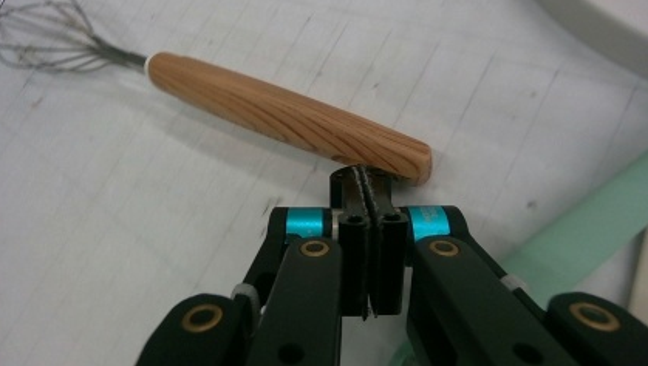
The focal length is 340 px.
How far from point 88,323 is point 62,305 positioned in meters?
0.02

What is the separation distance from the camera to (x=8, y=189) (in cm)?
18.9

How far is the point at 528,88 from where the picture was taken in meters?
0.10

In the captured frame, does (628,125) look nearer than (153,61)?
Yes

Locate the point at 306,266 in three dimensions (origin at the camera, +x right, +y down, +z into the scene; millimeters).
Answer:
(-3, 15, 62)

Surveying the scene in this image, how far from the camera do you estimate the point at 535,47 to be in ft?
0.35

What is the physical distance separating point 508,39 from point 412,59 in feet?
0.10

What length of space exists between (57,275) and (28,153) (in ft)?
0.28

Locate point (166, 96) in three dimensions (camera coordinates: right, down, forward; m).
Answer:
(-0.077, -0.042, 0.164)

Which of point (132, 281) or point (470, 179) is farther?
point (132, 281)

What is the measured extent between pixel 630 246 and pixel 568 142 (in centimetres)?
3.0

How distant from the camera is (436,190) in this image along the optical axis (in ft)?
0.34

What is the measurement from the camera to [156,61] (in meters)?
0.14

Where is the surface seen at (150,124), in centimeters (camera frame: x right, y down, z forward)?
(-8.4, -2.8, 16.2)

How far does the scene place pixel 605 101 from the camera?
3.71 inches

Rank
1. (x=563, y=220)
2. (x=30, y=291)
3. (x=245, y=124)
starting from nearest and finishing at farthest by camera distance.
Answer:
(x=563, y=220), (x=245, y=124), (x=30, y=291)

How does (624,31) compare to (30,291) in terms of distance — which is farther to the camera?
(30,291)

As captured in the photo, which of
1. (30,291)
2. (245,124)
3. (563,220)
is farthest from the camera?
(30,291)

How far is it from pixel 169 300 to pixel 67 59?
180 millimetres

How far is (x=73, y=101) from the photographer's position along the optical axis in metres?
0.19

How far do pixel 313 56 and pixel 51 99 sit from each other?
173 mm

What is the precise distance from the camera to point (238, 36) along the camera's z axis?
15.8cm

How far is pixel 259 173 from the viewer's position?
0.13m
